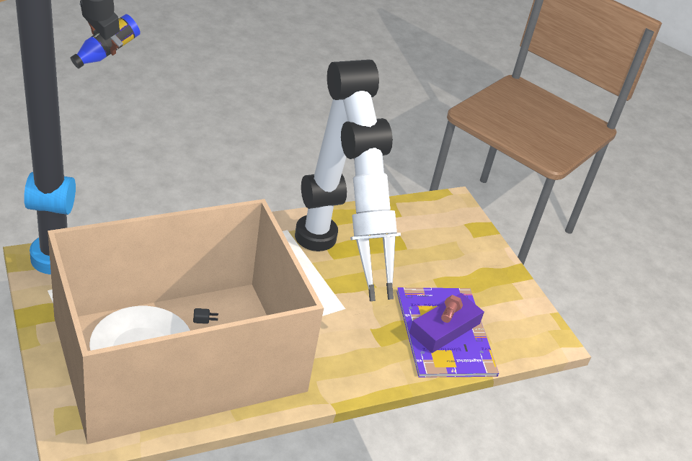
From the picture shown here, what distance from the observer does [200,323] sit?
177.8 cm

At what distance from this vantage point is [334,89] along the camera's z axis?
171.2 centimetres

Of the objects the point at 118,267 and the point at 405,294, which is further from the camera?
the point at 405,294

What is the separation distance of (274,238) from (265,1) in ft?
9.383

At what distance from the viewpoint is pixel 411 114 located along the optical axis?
3782 mm

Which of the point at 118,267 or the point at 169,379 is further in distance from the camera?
the point at 118,267

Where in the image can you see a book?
[453,354]

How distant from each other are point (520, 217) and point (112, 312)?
1.938 metres

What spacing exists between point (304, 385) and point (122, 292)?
39.4 cm

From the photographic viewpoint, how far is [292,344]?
1585 millimetres

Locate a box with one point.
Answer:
(444,331)

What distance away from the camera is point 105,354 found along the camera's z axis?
141.4cm

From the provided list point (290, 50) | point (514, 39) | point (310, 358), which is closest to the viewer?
point (310, 358)

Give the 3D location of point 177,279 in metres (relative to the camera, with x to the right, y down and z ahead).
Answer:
(-0.327, 0.096, 1.787)

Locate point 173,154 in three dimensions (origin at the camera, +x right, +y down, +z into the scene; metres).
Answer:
(-0.626, -0.276, 3.332)

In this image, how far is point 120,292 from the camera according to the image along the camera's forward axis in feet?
5.736

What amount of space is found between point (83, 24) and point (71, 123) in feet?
2.426

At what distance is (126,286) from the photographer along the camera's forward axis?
5.722ft

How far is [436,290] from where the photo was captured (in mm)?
1941
